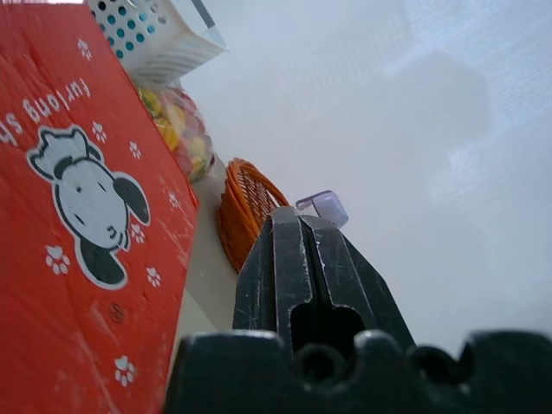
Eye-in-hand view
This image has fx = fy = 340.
point (105, 183) range from camera (centimetres)	15.0
3D distance between point (498, 59) and point (105, 183) (centimetres)	64.1
point (498, 59) z distance from camera (centimetres)	55.7
closest to lens, point (223, 226) or point (482, 101)	point (223, 226)
shallower of point (152, 63) and point (459, 59)	point (152, 63)
estimated 3D distance, point (459, 59) to point (482, 101) (centimetres)	8.1
